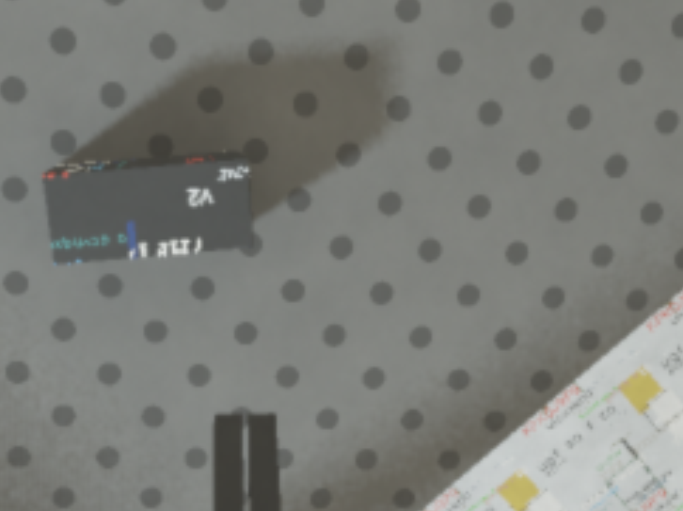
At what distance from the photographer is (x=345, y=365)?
0.483 meters

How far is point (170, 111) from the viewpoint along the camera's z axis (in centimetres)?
43.5

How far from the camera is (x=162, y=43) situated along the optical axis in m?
0.428

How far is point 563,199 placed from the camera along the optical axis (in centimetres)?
49.4

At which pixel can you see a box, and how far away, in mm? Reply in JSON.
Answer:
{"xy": [148, 207], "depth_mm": 383}
